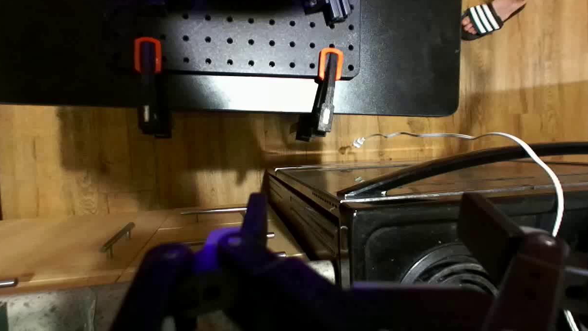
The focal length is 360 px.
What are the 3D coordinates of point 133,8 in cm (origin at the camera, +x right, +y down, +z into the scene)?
(-18.3, -17.9, 40.6)

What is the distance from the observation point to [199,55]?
421mm

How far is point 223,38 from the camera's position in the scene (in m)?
0.425

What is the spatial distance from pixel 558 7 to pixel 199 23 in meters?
1.642

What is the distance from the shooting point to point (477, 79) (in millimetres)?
1400

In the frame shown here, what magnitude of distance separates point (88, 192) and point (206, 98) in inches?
36.68

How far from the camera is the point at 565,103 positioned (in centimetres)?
148.3

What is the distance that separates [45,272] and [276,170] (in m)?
0.599

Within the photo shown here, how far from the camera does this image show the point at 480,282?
45.2 cm

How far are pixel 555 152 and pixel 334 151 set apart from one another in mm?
810

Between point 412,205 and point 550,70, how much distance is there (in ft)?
4.724

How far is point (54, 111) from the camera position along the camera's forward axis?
112.9 centimetres

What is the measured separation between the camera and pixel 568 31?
1463 millimetres

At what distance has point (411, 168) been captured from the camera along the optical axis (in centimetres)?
51.1

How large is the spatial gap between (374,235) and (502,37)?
53.59 inches

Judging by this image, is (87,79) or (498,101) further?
(498,101)

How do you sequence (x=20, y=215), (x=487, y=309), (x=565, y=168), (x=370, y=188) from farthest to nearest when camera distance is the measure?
(x=20, y=215) > (x=565, y=168) > (x=370, y=188) > (x=487, y=309)

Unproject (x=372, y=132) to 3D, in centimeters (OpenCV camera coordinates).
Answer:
(29.5, -12.4, 133.2)

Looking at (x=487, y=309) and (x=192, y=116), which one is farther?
(x=192, y=116)

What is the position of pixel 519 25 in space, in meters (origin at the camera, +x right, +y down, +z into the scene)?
(0.901, -0.558, 1.420)

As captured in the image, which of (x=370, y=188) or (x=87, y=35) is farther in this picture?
(x=370, y=188)

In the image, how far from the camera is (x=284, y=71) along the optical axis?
0.440 metres

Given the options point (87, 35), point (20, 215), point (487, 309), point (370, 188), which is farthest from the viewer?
point (20, 215)
